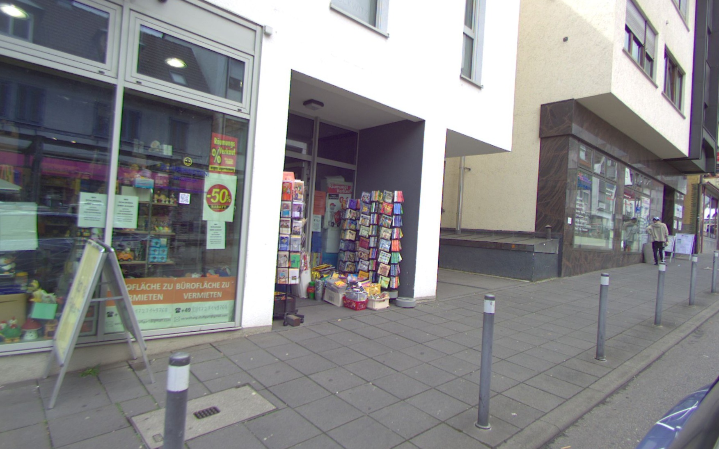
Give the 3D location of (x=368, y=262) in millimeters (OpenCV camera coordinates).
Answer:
(151, 630, 6989)

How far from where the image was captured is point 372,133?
7664 mm

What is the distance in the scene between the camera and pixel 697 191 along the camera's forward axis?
21777mm

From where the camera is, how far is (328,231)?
7.74 metres

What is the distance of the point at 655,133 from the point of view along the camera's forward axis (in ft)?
43.9

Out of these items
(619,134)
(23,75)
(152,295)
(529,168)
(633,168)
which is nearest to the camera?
(23,75)

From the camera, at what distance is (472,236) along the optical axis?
11312mm

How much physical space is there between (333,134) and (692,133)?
48.6ft

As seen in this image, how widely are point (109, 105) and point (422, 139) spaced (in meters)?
4.58

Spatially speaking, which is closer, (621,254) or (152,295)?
(152,295)

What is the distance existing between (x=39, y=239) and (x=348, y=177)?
5.41 metres

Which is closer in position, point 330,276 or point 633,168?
point 330,276

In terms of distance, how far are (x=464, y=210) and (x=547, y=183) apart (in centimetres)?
258

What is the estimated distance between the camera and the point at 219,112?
4359mm

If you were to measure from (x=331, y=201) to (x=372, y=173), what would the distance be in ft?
3.04

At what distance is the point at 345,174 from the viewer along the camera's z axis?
826 cm

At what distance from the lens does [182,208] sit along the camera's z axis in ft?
13.4

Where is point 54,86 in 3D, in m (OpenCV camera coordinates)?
(-2.55, -1.11, 3.29)

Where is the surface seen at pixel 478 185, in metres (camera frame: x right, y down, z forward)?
(3.57, -1.15, 12.44)

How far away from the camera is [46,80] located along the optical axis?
325 centimetres

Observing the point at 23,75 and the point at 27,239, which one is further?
the point at 27,239

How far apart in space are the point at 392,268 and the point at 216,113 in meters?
3.52

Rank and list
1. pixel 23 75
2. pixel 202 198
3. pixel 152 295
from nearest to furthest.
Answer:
pixel 23 75 < pixel 202 198 < pixel 152 295
